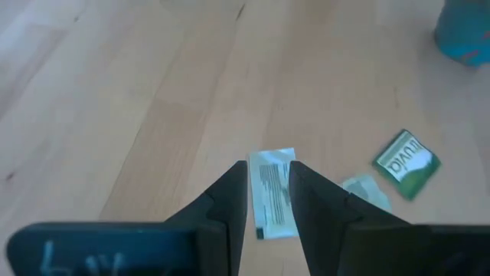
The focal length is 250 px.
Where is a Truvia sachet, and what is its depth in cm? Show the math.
Location: (273, 191)
Endpoints: (271, 150), (278, 238)
Size in the image = sqrt((278 - 271)^2 + (238 - 150)^2) = 88 px
Real size: about 6.3 cm
Distance = focal length * real size / size in the image = 250 * 6.3 / 88 = 17.9 cm
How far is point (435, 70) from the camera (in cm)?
25.3
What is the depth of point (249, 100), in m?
0.21
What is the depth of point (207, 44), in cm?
23.0
